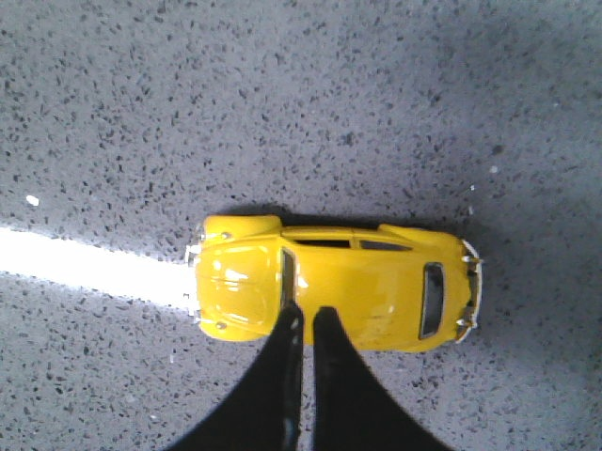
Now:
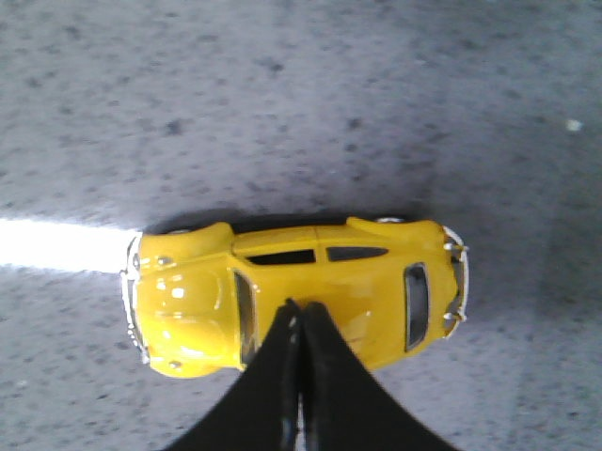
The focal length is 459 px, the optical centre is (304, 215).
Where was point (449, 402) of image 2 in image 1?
[560, 410]
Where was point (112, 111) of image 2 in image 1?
[305, 122]
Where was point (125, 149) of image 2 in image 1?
[310, 153]
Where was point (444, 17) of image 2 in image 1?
[582, 72]
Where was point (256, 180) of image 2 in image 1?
[411, 189]
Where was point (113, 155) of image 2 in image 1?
[300, 156]
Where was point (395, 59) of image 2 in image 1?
[539, 101]
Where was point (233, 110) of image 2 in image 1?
[400, 130]
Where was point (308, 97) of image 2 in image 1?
[463, 125]
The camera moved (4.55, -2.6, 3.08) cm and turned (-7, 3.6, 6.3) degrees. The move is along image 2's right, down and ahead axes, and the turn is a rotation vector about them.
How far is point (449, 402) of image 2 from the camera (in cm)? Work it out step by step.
Same point in image 1: (560, 410)
Lens distortion: small
Without the rotation = (560, 410) rotated by (7, -3.6, -6.3) degrees = (530, 317)
Parallax in y = 317 − 402 = -85 px
Pixels from centre = 317 − 215 = 102 px
Depth = (focal length × move down − pixels from centre × move ahead) / parallax = (459 × (-2.6) − 102 × 3.08) / (-85) = (-1193.4 − 314.16) / (-85) = -1507.56 / (-85) = 17.7 cm
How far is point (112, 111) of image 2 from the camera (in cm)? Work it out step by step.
Same point in image 1: (305, 122)
Lens distortion: small
Without the rotation = (305, 122) rotated by (7, -3.6, -6.3) degrees = (262, 64)
Parallax in x = 262 − 112 = 150 px
Pixels from centre = 262 − 304 = -42 px
Depth = (focal length × move right − pixels from centre × move ahead) / parallax = (459 × 4.55 − (-42) × 3.08) / 150 = (2088.45 − (-129.36)) / 150 = 2217.81 / 150 = 14.8 cm
